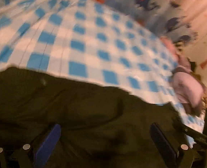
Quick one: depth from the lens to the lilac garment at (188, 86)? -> approximately 22.7 inches
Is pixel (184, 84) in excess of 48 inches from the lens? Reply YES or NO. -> NO
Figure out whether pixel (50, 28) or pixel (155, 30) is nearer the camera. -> pixel (50, 28)
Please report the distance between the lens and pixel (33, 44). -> approximately 10.4 inches
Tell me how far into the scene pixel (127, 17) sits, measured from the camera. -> approximately 26.4 inches
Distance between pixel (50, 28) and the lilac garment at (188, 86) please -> approximately 32.1 inches
